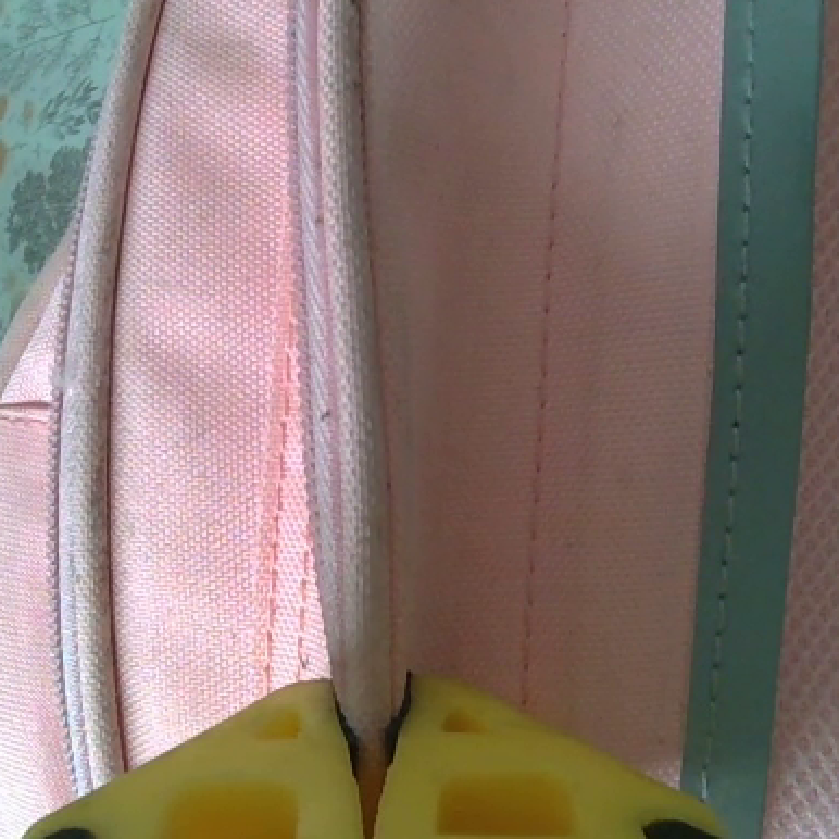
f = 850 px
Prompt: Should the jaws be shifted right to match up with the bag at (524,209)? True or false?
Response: True

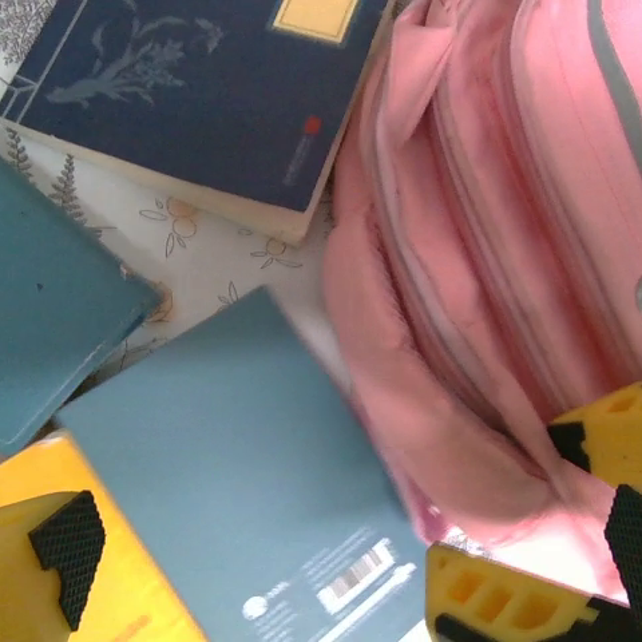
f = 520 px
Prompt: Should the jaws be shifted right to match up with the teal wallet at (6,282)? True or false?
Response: False

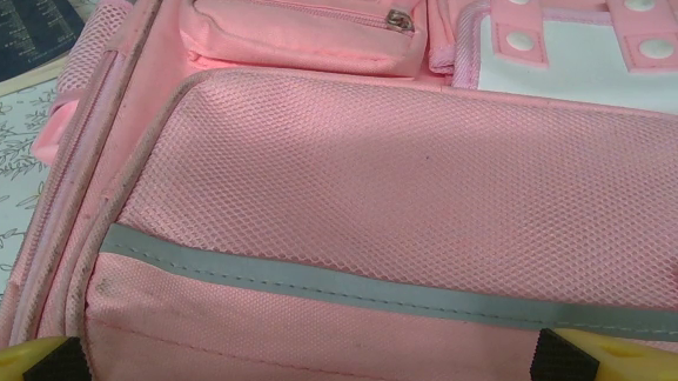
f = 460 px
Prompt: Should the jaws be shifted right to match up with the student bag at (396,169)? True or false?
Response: True

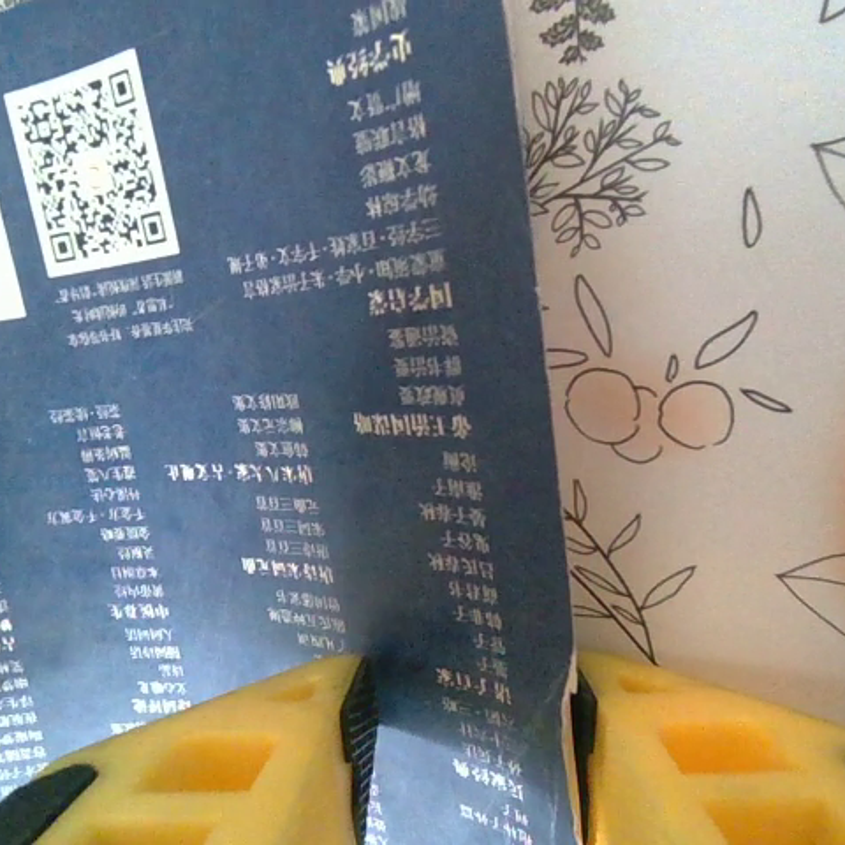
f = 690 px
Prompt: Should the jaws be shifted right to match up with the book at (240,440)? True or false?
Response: False

